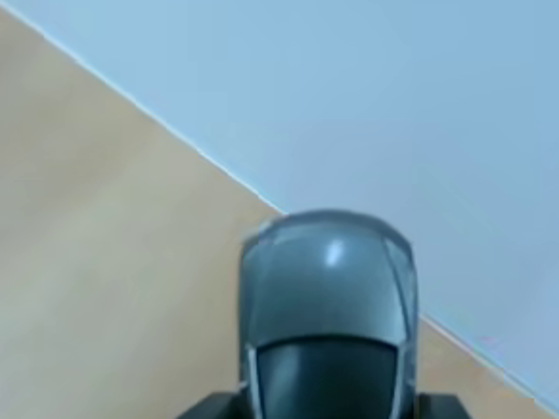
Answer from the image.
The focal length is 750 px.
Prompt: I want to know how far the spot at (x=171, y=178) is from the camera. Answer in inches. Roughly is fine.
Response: The depth is 13 inches.

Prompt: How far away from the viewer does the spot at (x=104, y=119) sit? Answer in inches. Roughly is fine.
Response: 14 inches.

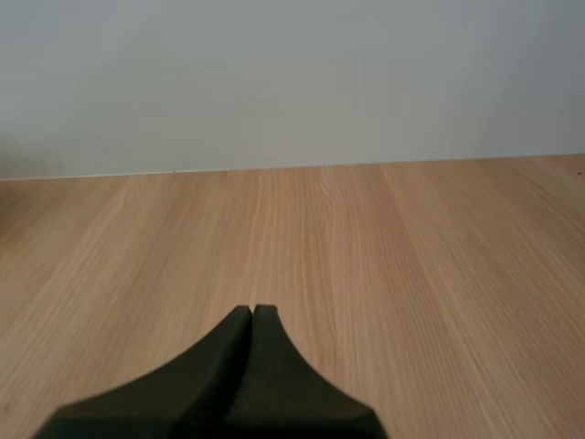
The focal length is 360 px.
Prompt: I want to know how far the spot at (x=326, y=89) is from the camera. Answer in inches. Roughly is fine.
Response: The depth is 17 inches.

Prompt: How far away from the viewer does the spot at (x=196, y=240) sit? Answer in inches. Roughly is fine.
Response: 15 inches.

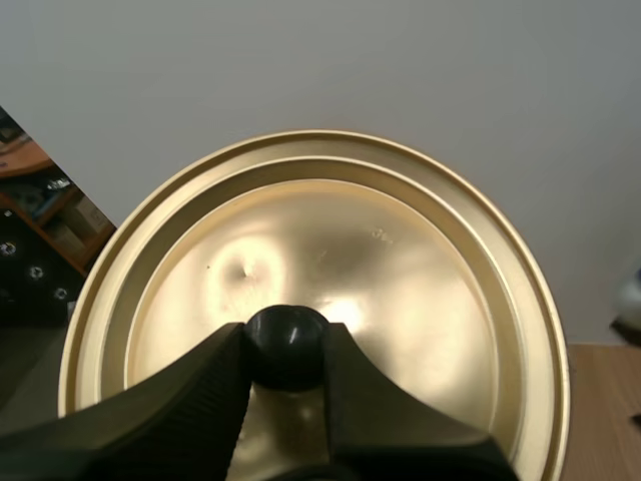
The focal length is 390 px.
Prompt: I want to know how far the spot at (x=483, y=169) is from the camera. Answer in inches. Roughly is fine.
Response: The depth is 12 inches.

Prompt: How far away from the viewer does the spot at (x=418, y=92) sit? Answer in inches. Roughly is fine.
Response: 11 inches.

